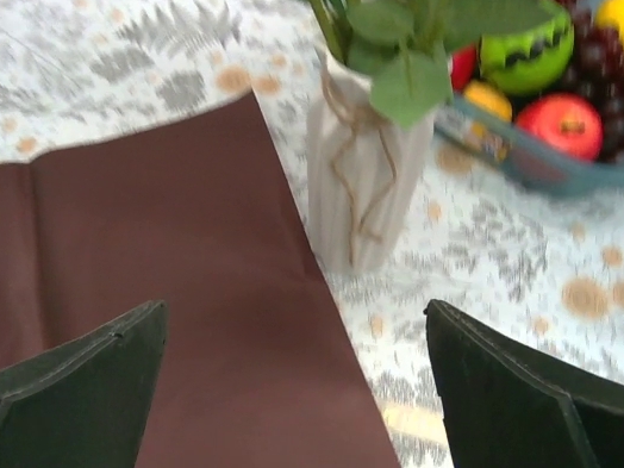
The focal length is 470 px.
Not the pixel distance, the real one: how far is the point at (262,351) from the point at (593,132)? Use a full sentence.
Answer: The point at (262,351) and the point at (593,132) are 351 mm apart.
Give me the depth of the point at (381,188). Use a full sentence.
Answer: From where the picture was taken, the point at (381,188) is about 296 mm away.
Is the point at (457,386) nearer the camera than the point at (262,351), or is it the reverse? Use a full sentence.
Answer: Comparing how far the point at (457,386) and the point at (262,351) are from the camera, the nearer is the point at (457,386).
